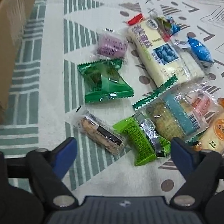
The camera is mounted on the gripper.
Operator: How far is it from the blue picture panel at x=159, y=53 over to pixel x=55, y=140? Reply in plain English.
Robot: approx 16.4 cm
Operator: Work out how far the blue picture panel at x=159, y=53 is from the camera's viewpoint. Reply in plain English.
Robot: Its depth is about 24.9 cm.
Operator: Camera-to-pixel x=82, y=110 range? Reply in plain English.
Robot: Around 22.2 cm.
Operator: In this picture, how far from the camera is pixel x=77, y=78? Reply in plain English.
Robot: Roughly 23.8 cm.
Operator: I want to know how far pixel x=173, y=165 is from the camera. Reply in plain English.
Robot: Its depth is about 22.1 cm.
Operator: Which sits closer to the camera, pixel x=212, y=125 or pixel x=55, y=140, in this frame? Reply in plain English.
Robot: Pixel x=55, y=140 is closer to the camera.
